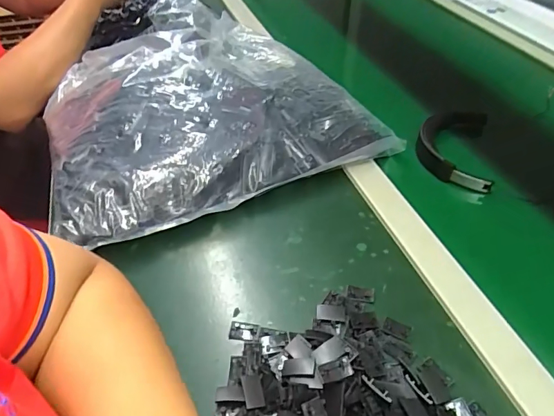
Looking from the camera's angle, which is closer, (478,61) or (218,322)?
(218,322)

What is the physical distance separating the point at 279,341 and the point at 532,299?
415mm

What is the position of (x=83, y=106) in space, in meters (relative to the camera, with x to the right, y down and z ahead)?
(-0.240, -0.126, 0.531)

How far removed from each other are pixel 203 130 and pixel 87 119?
0.489 feet

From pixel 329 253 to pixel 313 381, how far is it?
0.145m

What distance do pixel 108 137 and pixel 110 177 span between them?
52mm

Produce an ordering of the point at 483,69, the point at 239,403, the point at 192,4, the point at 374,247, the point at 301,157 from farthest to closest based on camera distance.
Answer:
the point at 483,69 > the point at 192,4 > the point at 301,157 > the point at 374,247 > the point at 239,403

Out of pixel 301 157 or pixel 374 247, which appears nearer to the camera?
pixel 374 247

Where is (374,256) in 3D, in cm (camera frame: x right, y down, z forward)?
(9.9, 4.9, 43.5)

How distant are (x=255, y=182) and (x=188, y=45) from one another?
0.233 meters

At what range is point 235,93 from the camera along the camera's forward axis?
48.7 centimetres

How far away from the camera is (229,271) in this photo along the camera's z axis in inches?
16.96

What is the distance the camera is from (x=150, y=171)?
43.7 centimetres

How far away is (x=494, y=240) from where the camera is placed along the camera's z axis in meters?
0.565

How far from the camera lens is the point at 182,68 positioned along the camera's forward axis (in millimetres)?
502

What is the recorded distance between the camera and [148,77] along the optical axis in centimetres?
49.3

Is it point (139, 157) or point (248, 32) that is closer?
point (139, 157)

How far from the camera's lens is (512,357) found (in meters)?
0.343

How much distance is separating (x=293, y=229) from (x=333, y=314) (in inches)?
4.50

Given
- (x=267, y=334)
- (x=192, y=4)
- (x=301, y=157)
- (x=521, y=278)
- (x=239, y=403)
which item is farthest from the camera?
(x=192, y=4)

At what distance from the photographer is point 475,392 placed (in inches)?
13.15

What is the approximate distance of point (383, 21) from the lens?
1.111m

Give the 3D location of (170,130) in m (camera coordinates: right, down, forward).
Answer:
(-0.113, -0.082, 0.455)
